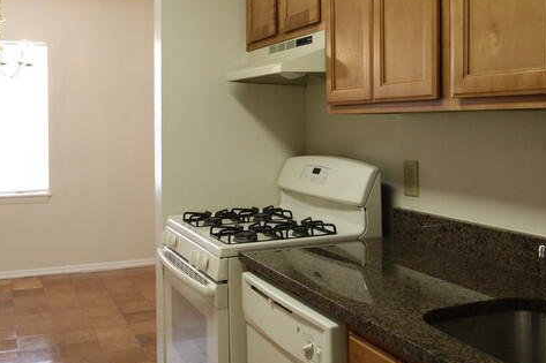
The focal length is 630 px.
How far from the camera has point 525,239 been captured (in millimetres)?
1814

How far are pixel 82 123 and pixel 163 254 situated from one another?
313 cm

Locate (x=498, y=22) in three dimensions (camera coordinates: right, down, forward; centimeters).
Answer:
(52, -37, 148)

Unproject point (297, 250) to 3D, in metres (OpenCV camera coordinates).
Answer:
(0.08, 0.23, 2.08)

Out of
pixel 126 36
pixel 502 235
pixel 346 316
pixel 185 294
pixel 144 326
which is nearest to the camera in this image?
pixel 346 316

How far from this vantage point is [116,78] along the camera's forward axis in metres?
5.52

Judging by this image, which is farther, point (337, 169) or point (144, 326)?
point (144, 326)

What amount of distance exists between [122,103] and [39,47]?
83cm

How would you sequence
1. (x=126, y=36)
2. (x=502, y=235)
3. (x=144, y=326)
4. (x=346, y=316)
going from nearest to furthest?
(x=346, y=316) < (x=502, y=235) < (x=144, y=326) < (x=126, y=36)

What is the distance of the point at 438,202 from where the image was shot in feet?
7.20

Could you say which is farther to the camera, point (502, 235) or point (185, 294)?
point (185, 294)

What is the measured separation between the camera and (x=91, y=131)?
5468mm

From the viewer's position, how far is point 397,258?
6.46 feet

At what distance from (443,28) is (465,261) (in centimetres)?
72

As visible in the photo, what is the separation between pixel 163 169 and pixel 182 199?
159 millimetres

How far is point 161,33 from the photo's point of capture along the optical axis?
8.71 ft

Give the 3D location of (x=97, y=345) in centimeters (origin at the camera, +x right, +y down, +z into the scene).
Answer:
(-104, 97, 369)

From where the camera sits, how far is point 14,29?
5.15 m

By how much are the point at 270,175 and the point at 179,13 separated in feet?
2.70

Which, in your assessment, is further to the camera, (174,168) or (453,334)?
(174,168)

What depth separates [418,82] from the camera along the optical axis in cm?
176

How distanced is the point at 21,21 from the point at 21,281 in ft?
7.14

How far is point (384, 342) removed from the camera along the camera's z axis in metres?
1.34
